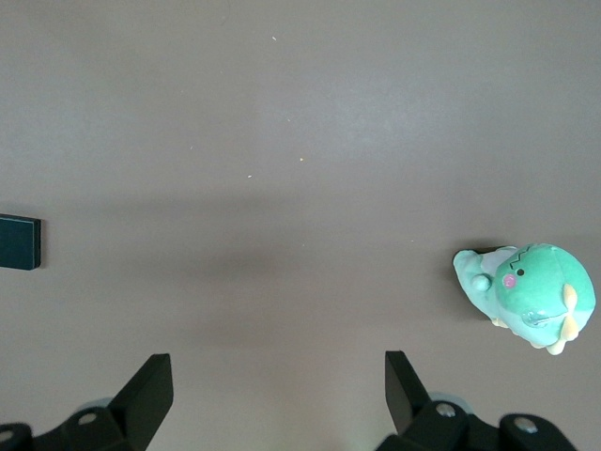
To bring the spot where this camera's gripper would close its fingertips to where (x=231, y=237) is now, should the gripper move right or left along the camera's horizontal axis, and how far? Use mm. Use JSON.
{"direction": "left", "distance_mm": 103}

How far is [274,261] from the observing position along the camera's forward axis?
58.7cm

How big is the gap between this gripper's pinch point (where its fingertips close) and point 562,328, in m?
0.40

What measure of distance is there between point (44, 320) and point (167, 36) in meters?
0.51

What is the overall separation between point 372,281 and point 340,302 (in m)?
0.06

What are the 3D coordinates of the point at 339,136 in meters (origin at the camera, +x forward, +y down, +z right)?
(0.546, -0.136, 0.055)

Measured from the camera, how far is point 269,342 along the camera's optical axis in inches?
24.23

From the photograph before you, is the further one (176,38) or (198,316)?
(198,316)

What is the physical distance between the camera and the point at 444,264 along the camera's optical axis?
1.912 ft

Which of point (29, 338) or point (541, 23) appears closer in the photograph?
point (541, 23)

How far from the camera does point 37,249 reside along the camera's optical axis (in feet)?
1.90

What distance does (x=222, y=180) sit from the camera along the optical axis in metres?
0.56

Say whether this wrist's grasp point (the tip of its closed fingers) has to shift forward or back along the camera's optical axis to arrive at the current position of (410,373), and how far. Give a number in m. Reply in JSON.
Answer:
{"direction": "back", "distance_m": 0.034}

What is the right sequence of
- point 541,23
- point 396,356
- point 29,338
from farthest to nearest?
point 29,338 > point 541,23 > point 396,356

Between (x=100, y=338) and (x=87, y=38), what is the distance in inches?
18.81

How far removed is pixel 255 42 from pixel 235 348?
485 millimetres

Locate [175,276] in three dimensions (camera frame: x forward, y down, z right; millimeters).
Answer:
(595, 82, -209)

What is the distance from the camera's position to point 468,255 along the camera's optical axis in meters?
0.56

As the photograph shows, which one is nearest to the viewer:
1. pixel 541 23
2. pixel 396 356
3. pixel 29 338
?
pixel 396 356

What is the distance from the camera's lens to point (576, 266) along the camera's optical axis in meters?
0.41

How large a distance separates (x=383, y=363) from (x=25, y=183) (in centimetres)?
65.1

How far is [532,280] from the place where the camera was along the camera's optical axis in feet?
1.38

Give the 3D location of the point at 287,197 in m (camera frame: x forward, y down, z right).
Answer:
(0.566, -0.045, -0.023)

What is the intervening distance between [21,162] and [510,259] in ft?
2.37

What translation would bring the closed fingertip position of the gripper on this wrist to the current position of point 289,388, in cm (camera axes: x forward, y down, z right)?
(46.9, 22.3, -1.2)

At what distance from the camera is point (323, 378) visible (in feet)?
2.06
